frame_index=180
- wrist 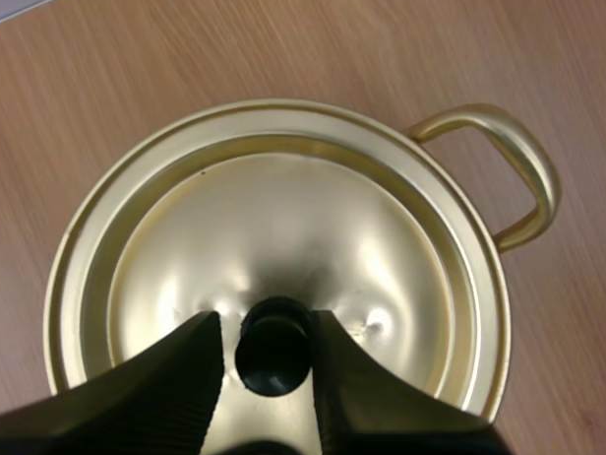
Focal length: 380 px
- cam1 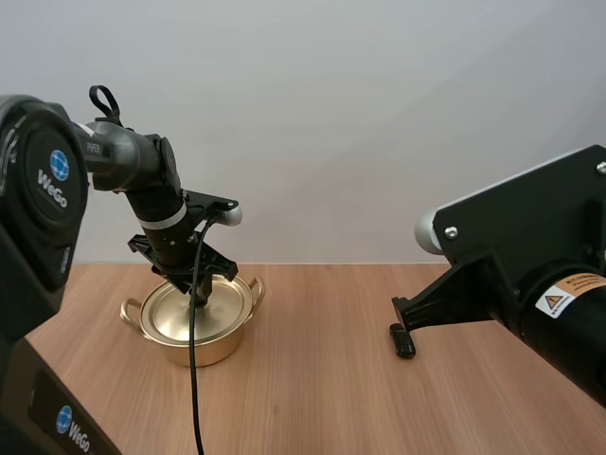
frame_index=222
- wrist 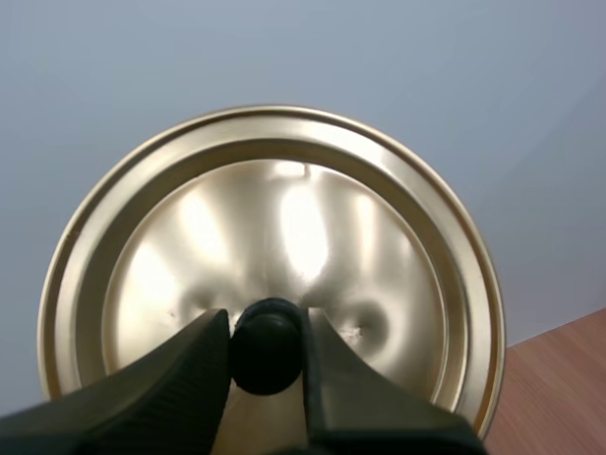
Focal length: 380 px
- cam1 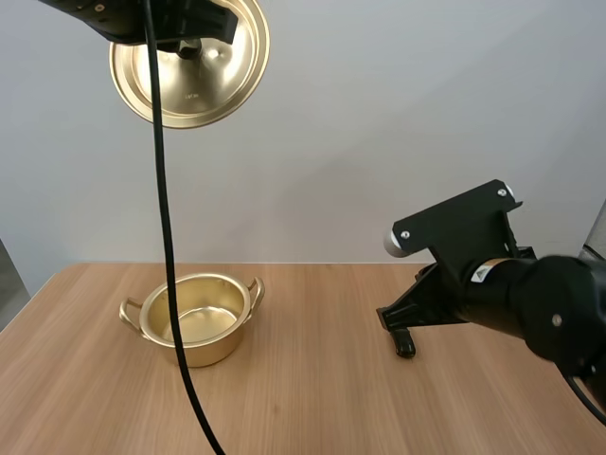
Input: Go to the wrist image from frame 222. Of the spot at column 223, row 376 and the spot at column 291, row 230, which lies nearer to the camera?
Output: The spot at column 223, row 376.
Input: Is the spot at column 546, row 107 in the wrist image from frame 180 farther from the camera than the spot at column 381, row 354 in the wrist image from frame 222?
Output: Yep.
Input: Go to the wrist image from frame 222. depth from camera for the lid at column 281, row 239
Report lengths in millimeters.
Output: 164 mm.
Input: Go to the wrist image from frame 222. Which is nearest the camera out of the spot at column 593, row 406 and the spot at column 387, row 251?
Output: The spot at column 387, row 251.
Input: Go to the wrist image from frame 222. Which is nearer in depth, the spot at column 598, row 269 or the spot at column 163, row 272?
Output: The spot at column 163, row 272.
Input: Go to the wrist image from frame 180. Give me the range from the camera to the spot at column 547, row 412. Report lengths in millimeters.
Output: 209 mm.
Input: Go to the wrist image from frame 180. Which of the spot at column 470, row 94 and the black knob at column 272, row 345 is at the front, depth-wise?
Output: The black knob at column 272, row 345.
